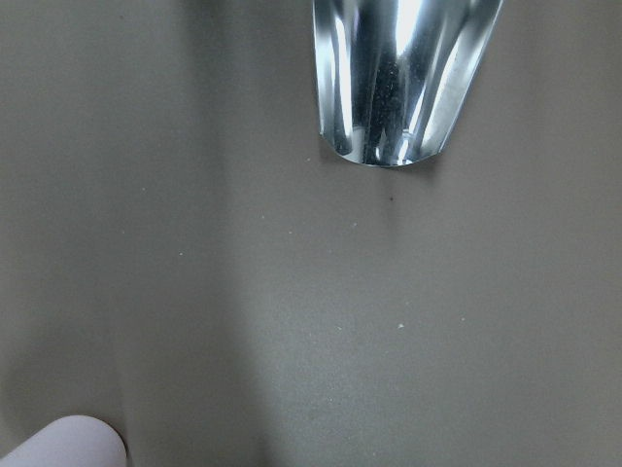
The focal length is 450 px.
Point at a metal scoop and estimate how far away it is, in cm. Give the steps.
Pixel: (408, 78)
Edge pixels: (316, 83), (470, 83)
Size in pixels = 470 - 316 = 154 px
True size ≈ 8.4 cm
Depth = focal length × true size / size in pixels = 450 × 8.4 / 154 = 24.5 cm
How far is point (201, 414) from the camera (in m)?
0.29
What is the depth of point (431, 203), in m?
0.28
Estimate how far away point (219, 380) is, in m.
0.29
